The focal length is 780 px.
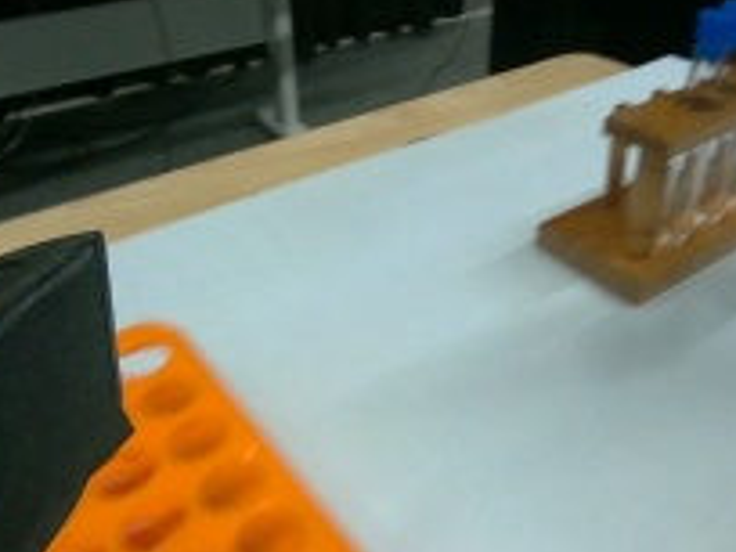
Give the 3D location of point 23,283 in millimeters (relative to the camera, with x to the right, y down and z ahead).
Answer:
(-33, 1, 77)

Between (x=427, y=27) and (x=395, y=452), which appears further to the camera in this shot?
(x=427, y=27)

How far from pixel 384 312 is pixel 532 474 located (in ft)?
0.366

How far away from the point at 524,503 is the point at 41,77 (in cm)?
165.9

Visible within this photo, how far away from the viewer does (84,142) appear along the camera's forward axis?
6.559ft

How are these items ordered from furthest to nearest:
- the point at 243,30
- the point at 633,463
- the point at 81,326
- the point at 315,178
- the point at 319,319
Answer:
the point at 243,30 → the point at 315,178 → the point at 319,319 → the point at 633,463 → the point at 81,326

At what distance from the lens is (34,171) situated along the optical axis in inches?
73.84

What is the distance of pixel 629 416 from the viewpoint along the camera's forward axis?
0.304 m

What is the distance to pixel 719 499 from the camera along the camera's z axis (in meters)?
0.270

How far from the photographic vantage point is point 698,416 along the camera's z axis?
302 millimetres

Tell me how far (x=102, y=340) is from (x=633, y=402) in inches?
10.45

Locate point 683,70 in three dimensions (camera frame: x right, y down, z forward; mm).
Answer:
(264, -172, 627)

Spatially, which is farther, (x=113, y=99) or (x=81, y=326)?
(x=113, y=99)

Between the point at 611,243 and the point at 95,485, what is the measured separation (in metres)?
0.260

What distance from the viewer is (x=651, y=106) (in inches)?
13.55

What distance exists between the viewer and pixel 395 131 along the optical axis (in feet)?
1.911

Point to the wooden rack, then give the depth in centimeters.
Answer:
(719, 171), 38.2 centimeters

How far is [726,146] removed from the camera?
0.375 metres
